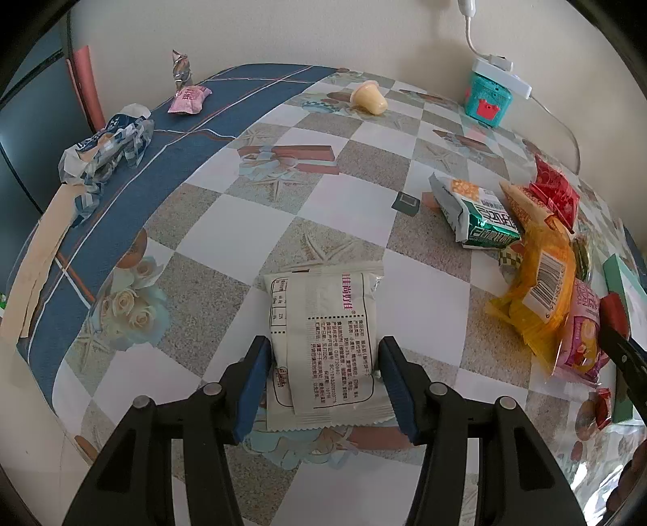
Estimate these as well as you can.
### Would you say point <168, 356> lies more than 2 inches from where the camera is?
Yep.

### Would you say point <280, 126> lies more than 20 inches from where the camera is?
Nope.

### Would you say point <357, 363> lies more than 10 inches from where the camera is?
Nope.

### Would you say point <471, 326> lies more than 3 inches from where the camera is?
Yep.

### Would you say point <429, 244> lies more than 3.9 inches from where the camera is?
Yep.

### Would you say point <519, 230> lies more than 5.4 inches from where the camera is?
Yep.

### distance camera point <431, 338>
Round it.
5 inches.

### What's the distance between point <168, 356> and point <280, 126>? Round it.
10 inches.

